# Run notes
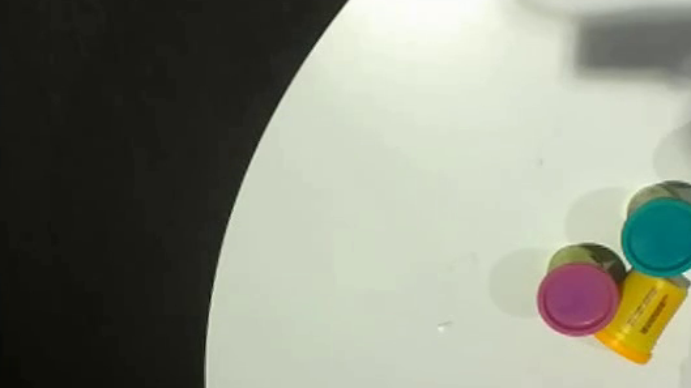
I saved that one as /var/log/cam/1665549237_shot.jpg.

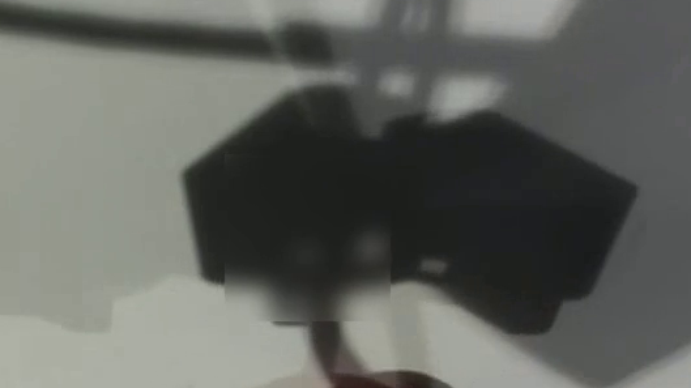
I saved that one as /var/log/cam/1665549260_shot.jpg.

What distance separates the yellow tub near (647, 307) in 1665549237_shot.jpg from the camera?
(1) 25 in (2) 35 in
1
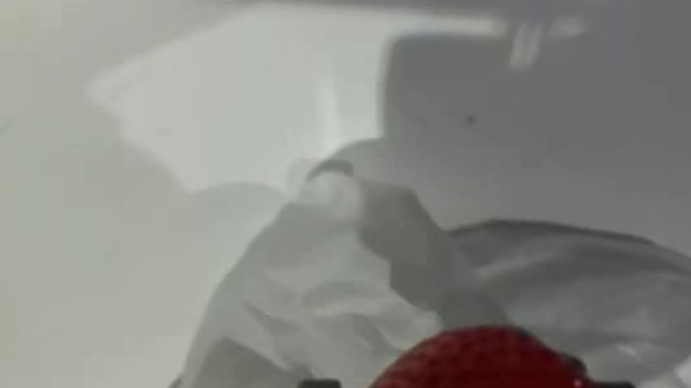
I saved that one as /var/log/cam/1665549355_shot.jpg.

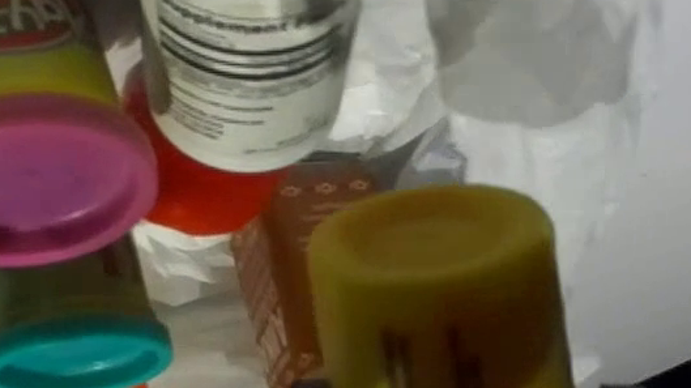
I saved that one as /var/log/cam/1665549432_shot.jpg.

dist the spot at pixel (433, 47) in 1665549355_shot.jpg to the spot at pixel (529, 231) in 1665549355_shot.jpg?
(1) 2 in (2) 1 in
1
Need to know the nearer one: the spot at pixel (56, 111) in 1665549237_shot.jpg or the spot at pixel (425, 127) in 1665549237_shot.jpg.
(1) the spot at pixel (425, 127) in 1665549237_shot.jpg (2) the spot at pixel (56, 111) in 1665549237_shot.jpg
1
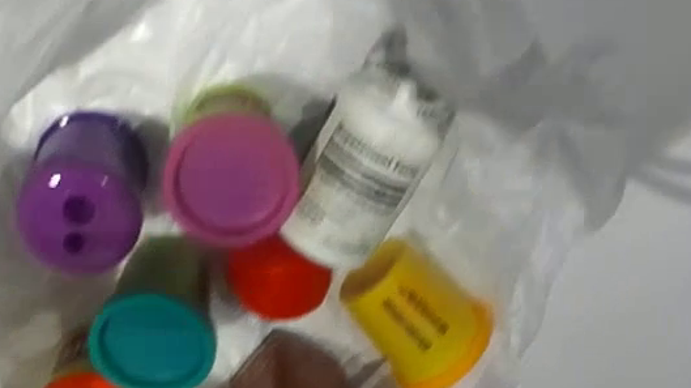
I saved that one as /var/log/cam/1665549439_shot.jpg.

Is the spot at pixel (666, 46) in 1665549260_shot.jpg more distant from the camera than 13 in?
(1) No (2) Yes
1
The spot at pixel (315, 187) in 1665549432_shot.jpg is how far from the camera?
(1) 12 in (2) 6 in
1
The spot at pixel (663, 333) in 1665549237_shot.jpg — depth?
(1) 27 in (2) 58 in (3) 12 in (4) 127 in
1
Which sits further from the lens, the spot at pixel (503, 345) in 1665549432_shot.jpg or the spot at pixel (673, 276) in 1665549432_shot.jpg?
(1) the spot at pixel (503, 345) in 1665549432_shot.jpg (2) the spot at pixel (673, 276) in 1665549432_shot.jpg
2
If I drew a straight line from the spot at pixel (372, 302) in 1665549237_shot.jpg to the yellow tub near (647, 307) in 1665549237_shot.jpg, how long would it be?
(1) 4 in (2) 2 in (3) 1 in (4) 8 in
4
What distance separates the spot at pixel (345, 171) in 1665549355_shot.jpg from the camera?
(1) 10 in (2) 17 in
1
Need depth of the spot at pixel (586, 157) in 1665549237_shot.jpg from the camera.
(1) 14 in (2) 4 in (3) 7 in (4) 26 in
4
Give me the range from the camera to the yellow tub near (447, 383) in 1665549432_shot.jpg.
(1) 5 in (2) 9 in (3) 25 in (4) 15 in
1
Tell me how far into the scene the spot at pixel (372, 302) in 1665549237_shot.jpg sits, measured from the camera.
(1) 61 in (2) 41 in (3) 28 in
3
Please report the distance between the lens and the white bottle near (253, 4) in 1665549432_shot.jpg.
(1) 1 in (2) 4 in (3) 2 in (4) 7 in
4
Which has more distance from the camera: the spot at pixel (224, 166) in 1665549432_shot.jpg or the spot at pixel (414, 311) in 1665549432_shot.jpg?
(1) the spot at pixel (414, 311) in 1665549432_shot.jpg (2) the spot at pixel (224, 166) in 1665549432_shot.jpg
2
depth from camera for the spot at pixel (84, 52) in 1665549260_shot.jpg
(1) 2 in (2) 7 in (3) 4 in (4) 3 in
2
